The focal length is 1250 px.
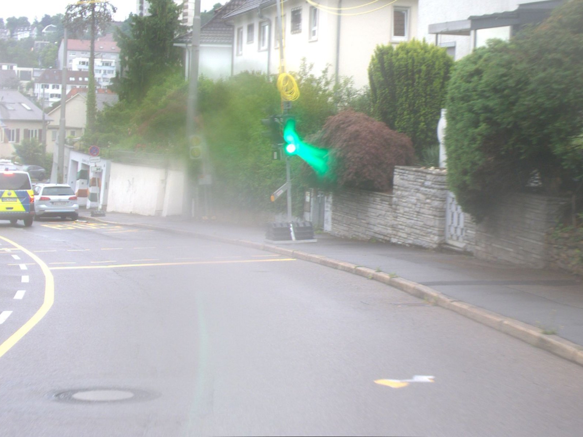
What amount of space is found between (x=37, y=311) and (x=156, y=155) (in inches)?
1459

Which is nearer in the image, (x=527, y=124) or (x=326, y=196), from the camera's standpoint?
(x=527, y=124)

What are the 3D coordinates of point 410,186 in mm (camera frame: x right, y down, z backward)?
(2553, -670, -26643)

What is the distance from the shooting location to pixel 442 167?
1127 inches

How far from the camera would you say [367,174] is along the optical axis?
28332 mm

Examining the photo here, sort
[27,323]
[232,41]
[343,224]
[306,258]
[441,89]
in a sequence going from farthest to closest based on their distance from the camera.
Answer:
[232,41] → [343,224] → [441,89] → [306,258] → [27,323]

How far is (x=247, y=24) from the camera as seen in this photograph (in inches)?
2619

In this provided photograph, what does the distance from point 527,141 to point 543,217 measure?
1.43m

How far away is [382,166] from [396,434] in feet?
68.6

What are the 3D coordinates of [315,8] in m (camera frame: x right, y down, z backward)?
(0.98, -8.66, -51.73)

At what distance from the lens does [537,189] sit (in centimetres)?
2237

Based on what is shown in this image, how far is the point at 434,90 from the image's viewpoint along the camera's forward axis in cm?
2940

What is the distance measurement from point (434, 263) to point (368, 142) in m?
7.26

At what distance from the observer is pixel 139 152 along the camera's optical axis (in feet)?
186

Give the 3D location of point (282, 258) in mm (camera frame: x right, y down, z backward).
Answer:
(-170, 792, -25089)

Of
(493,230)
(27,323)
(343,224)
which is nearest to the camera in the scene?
(27,323)

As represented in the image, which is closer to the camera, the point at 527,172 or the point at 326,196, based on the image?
the point at 527,172

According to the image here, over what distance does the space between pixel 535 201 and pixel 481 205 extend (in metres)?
1.10

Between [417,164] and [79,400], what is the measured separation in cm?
2067

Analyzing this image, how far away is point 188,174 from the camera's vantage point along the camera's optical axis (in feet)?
157

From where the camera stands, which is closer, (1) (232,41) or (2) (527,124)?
(2) (527,124)

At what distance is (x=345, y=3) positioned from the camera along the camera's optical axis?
47987 mm

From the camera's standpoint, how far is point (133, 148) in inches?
2348
